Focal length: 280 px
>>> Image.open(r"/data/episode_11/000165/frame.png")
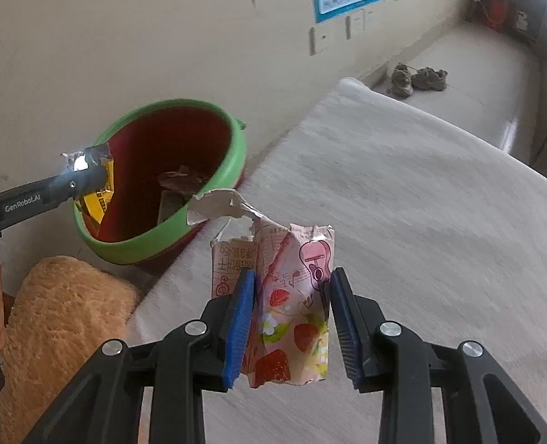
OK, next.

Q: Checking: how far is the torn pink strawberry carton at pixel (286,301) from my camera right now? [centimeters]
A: 10.5 cm
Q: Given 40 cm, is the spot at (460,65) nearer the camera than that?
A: no
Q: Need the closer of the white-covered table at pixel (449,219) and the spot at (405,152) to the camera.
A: the white-covered table at pixel (449,219)
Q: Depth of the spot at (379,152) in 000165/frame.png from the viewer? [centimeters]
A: 29.4 cm
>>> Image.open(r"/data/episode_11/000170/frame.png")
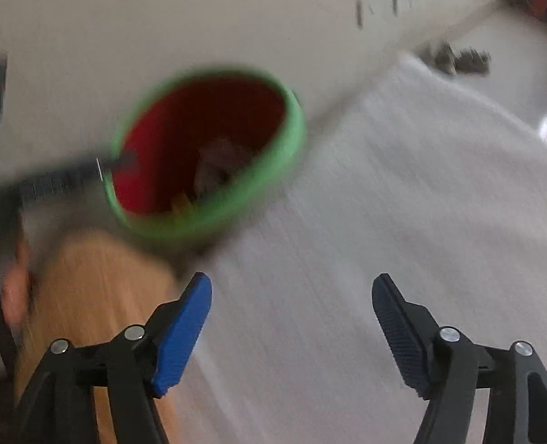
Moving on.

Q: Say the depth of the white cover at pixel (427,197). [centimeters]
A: 22.6 cm
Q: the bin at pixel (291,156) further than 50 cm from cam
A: no
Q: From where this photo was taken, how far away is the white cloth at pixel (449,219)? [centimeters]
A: 21.3 cm
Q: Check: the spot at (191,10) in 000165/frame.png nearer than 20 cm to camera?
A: no
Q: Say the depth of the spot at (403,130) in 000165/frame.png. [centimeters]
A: 30.5 cm
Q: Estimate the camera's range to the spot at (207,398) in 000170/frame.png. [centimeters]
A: 19.9 cm
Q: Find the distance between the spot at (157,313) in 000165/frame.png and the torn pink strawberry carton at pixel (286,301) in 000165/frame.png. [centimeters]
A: 19.2 cm
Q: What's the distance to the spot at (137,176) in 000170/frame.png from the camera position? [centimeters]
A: 36.0 cm
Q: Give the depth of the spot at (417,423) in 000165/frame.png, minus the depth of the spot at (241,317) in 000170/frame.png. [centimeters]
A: -18.1 cm
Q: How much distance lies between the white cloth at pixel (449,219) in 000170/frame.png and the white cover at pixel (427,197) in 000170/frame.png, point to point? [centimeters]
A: 2.9 cm
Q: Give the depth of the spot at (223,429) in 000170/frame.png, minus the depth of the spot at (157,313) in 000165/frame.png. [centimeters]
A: -6.0 cm
